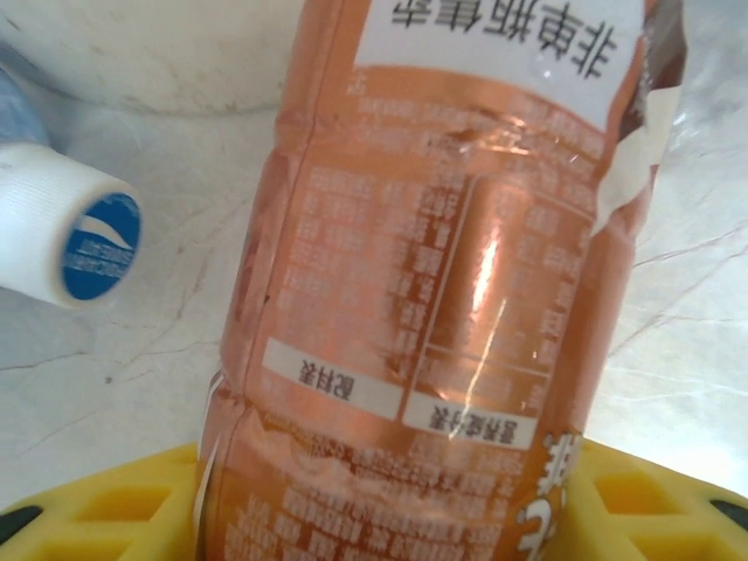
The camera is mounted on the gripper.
If this photo were rotated a quarter turn clockwise, would the blue-labelled bottle at (68, 216) end up below or above the orange-label bottle at (456, 189)?
Above.
If you push the blue-labelled bottle at (68, 216) sideways from its left side, as seen from the camera, does it move away from the gripper or toward the gripper?
Toward the gripper.
If the blue-labelled bottle at (68, 216) and the orange-label bottle at (456, 189) were lined up directly in front of the lens without changing how far each is from it, which would stay fully visible, the blue-labelled bottle at (68, 216) or the orange-label bottle at (456, 189)?
The orange-label bottle.
